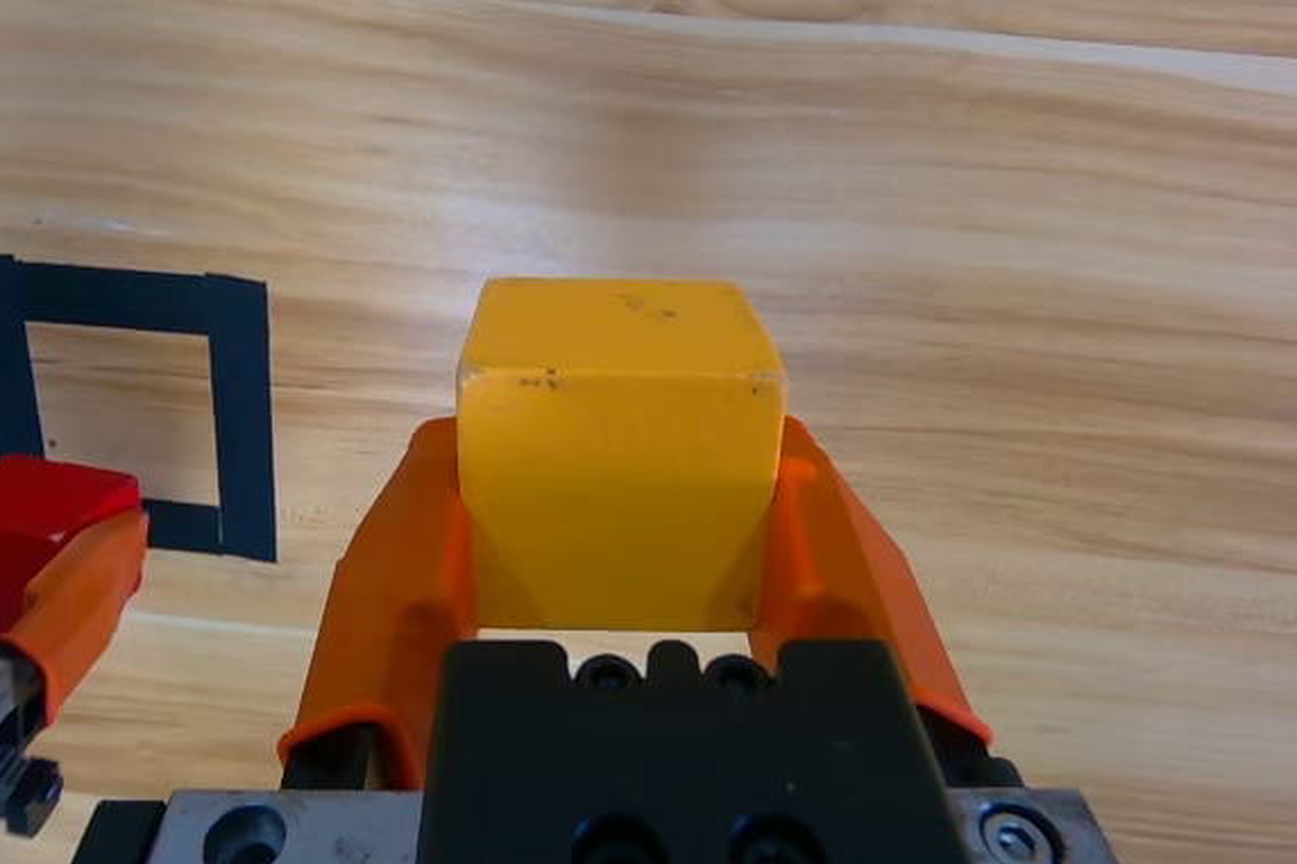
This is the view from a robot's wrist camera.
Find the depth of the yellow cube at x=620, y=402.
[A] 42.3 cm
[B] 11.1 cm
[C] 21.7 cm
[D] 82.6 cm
[B] 11.1 cm
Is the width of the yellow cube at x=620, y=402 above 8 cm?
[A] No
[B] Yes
[A] No
